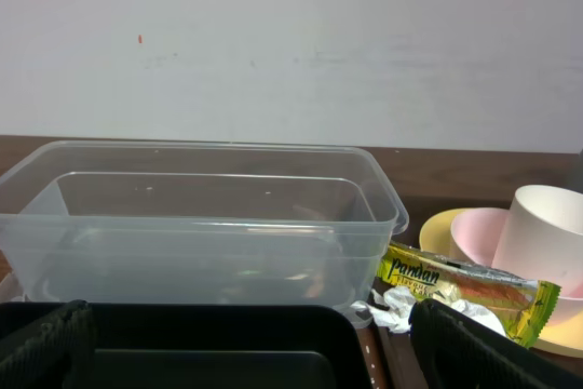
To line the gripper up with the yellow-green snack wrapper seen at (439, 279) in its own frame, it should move 15.0 cm right and 11.1 cm down.
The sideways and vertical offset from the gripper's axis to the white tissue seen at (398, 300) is 11.4 cm right and 12.1 cm down.
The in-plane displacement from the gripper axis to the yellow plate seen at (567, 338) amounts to 24.4 cm right and 14.6 cm down.
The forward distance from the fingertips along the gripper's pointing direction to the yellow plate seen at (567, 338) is 12.3 cm.
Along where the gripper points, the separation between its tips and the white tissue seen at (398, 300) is 13.7 cm.
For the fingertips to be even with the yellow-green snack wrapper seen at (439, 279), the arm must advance 15.0 cm.
